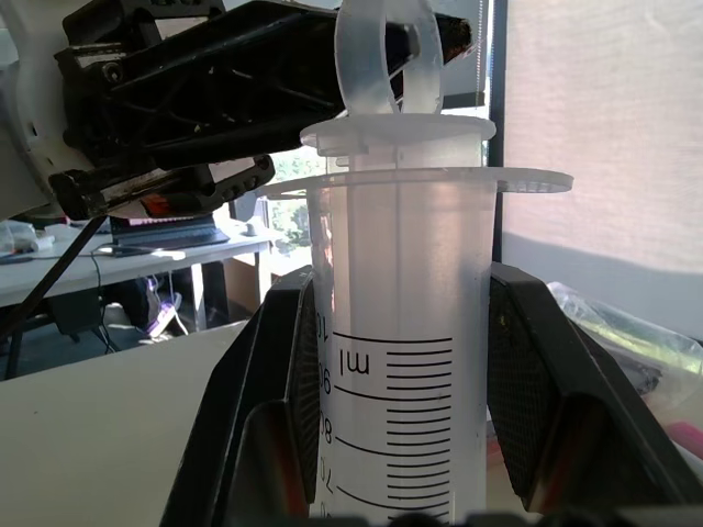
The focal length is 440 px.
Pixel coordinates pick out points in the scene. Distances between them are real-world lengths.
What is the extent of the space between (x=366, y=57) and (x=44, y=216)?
0.141 meters

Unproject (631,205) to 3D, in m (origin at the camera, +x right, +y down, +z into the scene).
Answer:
(0.450, -0.091, 0.675)

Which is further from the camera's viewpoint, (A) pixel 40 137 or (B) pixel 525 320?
(A) pixel 40 137

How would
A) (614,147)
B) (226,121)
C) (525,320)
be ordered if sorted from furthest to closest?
(614,147)
(226,121)
(525,320)

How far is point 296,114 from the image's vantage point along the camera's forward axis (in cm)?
9.1

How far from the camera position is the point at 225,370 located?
6.7 cm

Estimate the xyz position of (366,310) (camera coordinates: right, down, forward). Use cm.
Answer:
(0.4, 0.9, 8.0)

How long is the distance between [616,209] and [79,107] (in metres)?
0.775

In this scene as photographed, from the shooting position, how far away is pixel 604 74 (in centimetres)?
66.4

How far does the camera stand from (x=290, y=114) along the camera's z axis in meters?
0.091

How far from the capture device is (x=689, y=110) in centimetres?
57.9

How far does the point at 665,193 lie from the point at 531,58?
0.329 m

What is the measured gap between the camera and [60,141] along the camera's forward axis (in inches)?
4.85

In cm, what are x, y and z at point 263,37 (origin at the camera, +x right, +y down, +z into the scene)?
(-1.7, -4.6, 8.7)

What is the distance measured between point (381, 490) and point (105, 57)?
4.96 inches

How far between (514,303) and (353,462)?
0.044 metres

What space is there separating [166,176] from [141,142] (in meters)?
0.011

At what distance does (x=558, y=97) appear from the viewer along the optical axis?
2.425 feet

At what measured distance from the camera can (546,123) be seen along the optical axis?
76.9 centimetres

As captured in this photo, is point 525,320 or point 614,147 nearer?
point 525,320

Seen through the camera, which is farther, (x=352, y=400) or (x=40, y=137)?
(x=40, y=137)

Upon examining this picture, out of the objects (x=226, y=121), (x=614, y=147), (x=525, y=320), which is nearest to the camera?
(x=525, y=320)

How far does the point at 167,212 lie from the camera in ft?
0.424
